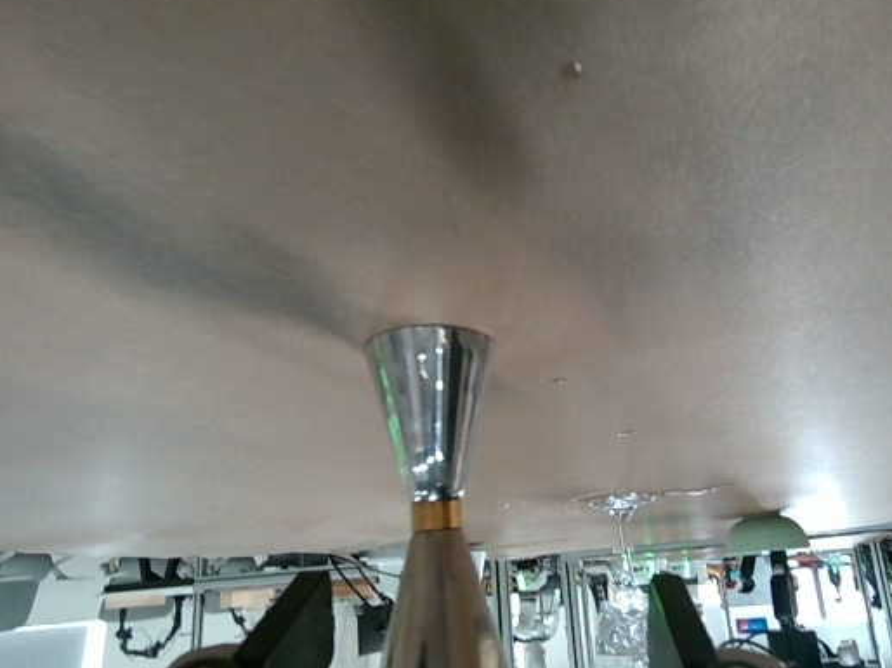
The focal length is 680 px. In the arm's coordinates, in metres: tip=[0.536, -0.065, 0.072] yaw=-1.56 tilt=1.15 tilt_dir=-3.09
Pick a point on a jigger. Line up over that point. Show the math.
Jigger: pixel (424, 417)
Going straight down, the gripper lands at: (467, 318)
Gap right in the image ≈ -0.016 m
Gap up in the image ≈ -0.019 m
Image right, in the arm's axes = (cos(yaw), sin(yaw)) = (cos(-1.56), sin(-1.56)) = (0.011, -1.000)
Image up, in the arm's axes = (-sin(yaw), cos(yaw)) = (1.000, 0.011)
Move = gap right * image right + gap up * image up = -0.016 * (0.011, -1.000) + (-0.019) * (1.000, 0.011) = (-0.019, 0.016) m
Target = tip + move = (0.536, -0.065) + (-0.019, 0.016) = (0.517, -0.049) m
Length of the move = sqrt((-0.019)^2 + 0.016^2) = 0.025 m
Lined up before the move (within 0.02 m)? 0.025 >= 0.02, so no
